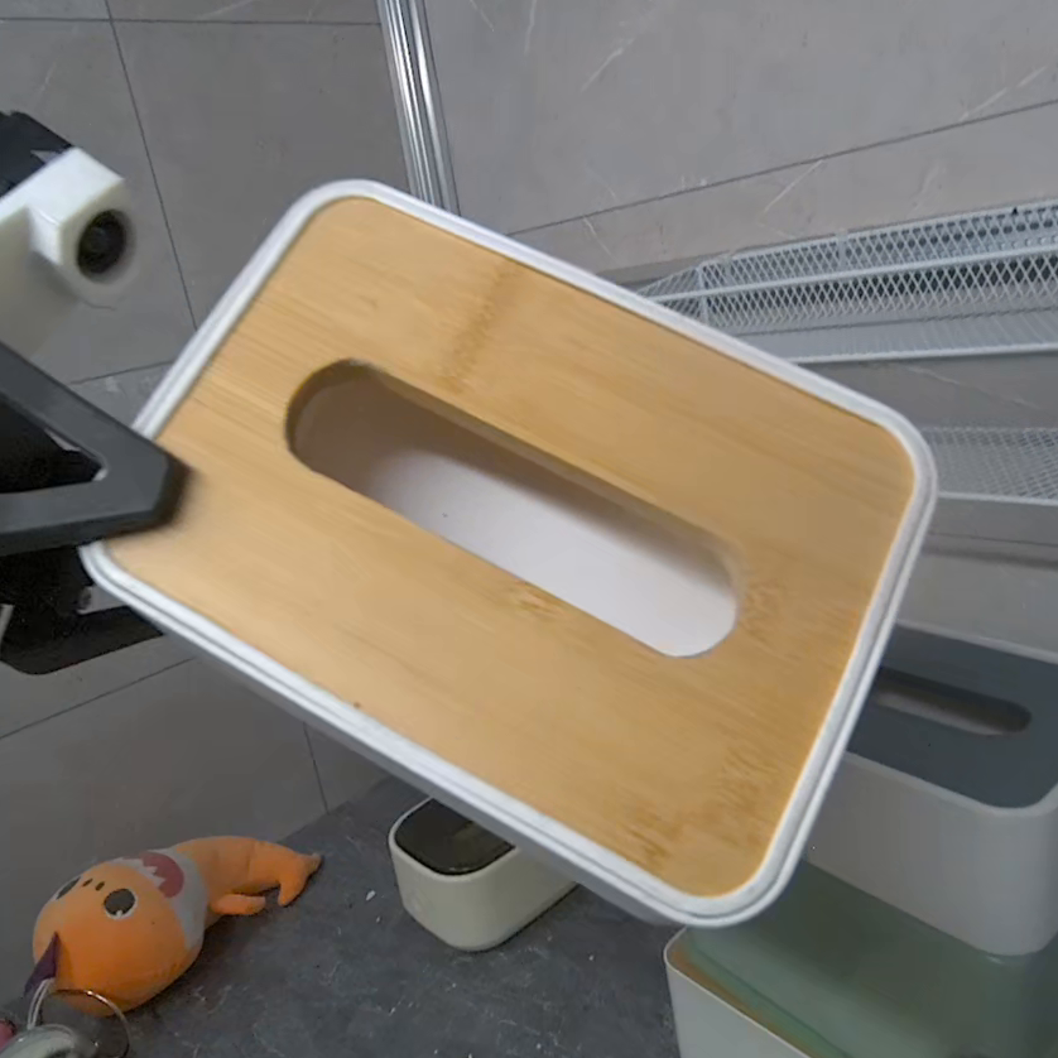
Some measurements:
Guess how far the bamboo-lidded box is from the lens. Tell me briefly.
That's 0.210 m.
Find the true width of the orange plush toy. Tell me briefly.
Somewhere near 0.083 m.
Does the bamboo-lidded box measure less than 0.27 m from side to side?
Yes
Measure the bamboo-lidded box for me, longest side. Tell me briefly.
Somewhere around 0.174 m.
